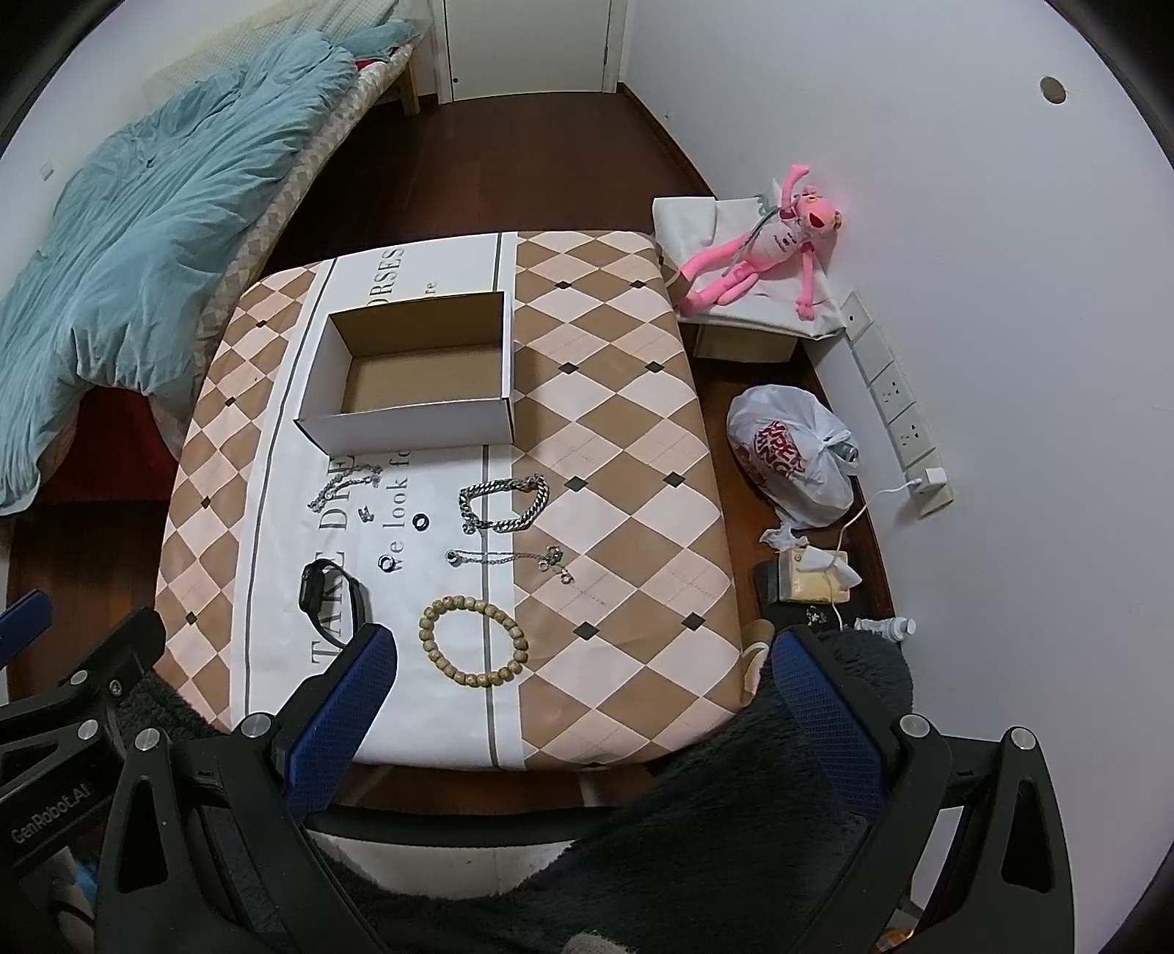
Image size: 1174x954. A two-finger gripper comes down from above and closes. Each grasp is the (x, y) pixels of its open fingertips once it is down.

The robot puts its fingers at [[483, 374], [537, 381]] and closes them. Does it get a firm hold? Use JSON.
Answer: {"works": true}

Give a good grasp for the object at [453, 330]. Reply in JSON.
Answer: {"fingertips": [[487, 355], [533, 353]]}

